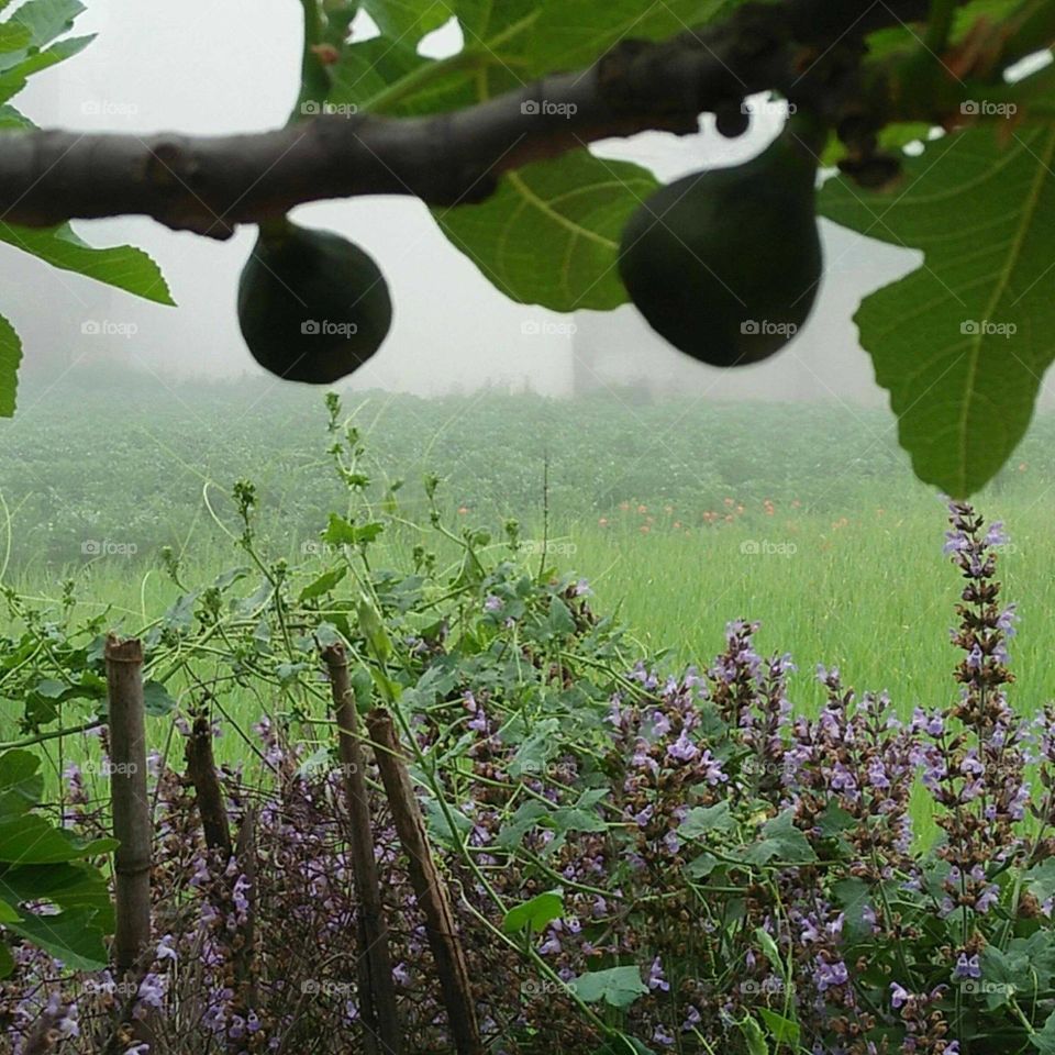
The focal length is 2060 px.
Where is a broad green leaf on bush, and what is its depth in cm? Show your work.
Pixel: (554, 230)
Opposite edges: (468, 256), (655, 188)
Size in pixels = sqrt((655 - 468)**2 + (256 - 188)**2) = 199 px
True size ~ 6.1 cm
Depth = focal length * true size / size in pixels = 2060 * 6.1 / 199 = 63.1 cm
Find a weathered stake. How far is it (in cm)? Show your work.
Pixel: (128, 802)
Opposite edges: (124, 641), (131, 967)
Size in pixels = sqrt((131 - 124)**2 + (967 - 641)**2) = 326 px
True size ~ 28.9 cm
Depth = focal length * true size / size in pixels = 2060 * 28.9 / 326 = 182.6 cm
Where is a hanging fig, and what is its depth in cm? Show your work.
Pixel: (731, 254)
Opposite edges: (672, 342), (814, 124)
Size in pixels = sqrt((814 - 672)**2 + (342 - 124)**2) = 260 px
True size ~ 6.5 cm
Depth = focal length * true size / size in pixels = 2060 * 6.5 / 260 = 51.5 cm
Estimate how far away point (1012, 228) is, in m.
0.585
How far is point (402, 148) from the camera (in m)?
0.495
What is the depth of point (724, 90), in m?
0.477
